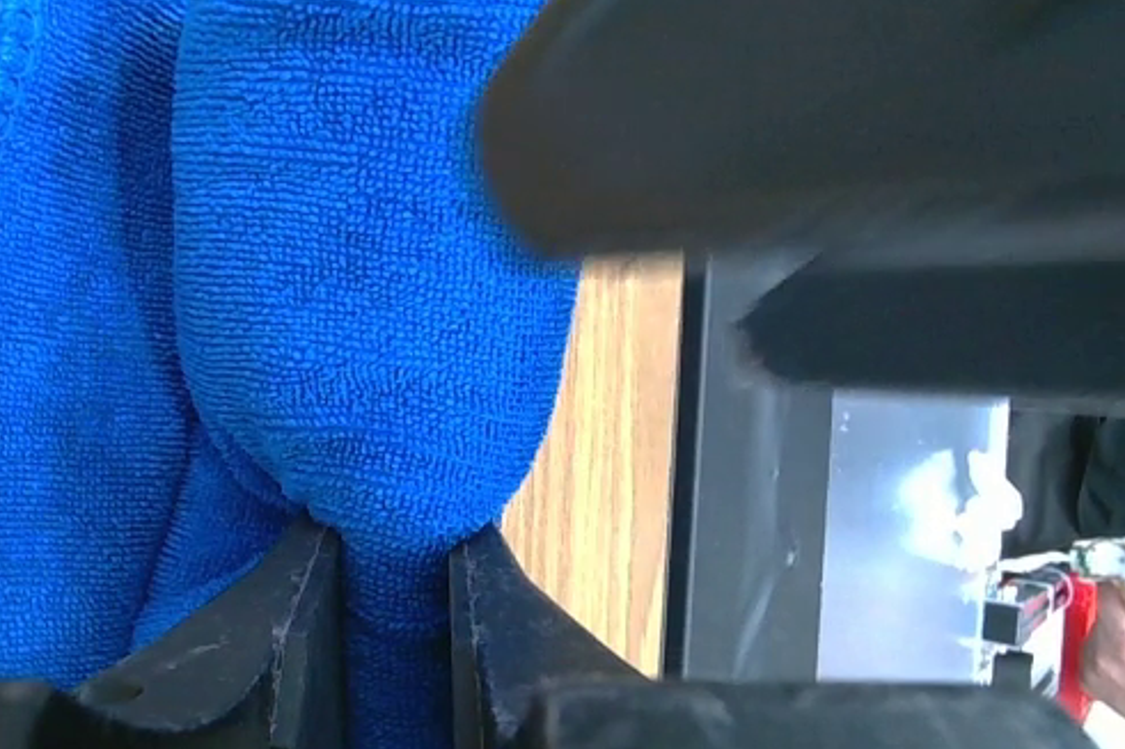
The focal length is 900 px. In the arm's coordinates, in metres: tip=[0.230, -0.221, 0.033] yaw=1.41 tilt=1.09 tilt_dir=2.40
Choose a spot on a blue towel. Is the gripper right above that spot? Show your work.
Blue towel: pixel (237, 298)
Where the gripper would land: (293, 501)
Error right in the picture ≈ -0.036 m
Error up in the picture ≈ 0.035 m
Picture right, in the arm's axes = (cos(yaw), sin(yaw)) = (cos(1.41), sin(1.41)) = (0.160, 0.987)
Picture up, in the arm's axes = (-sin(yaw), cos(yaw)) = (-0.987, 0.160)
Move = error right * picture right + error up * picture up = -0.036 * (0.160, 0.987) + 0.035 * (-0.987, 0.160) = (-0.040, -0.030) m
New position = tip + move = (0.230, -0.221) + (-0.040, -0.030) = (0.190, -0.251) m
Length of the move = sqrt((-0.040)^2 + (-0.030)^2) = 0.050 m
Lined up (within 0.02 m)? 0.050 >= 0.02, so no
